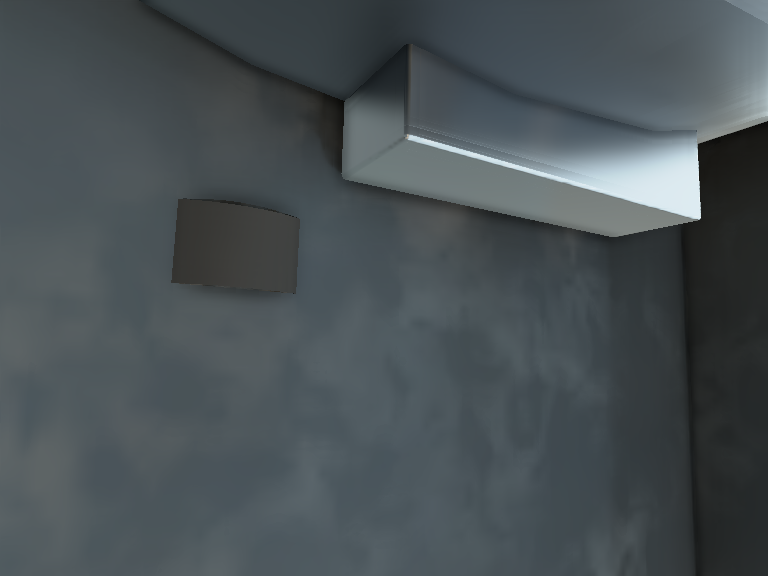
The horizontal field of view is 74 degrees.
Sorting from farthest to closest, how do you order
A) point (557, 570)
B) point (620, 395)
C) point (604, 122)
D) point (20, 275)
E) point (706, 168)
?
point (706, 168)
point (620, 395)
point (557, 570)
point (604, 122)
point (20, 275)

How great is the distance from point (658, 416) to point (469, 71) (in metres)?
0.240

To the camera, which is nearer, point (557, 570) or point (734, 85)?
point (734, 85)

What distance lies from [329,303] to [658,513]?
0.793 feet

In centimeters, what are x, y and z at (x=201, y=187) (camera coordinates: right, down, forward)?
(-6.6, -3.6, 18.5)

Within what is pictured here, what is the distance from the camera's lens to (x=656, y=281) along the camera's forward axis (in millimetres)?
320

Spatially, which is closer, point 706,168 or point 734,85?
point 734,85

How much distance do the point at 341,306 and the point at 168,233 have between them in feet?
0.232

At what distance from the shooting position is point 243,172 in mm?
193

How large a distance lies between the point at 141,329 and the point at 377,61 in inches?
4.98

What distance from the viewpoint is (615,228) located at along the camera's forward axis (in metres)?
0.282

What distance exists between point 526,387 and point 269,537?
0.458 ft

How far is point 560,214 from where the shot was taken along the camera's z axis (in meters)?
0.257

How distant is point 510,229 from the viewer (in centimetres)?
26.1

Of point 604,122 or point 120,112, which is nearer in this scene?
point 120,112

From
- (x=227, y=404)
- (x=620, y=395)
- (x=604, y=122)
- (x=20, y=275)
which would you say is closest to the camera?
(x=20, y=275)

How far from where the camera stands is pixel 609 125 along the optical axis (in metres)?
0.228

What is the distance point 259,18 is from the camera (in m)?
0.173

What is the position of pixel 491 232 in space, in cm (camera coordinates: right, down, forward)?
(5.4, -2.8, 25.4)

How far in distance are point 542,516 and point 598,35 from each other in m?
0.215

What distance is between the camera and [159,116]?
0.180 meters

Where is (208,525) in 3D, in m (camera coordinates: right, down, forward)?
(-0.060, 0.082, 0.175)

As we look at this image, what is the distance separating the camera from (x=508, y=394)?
0.819 feet
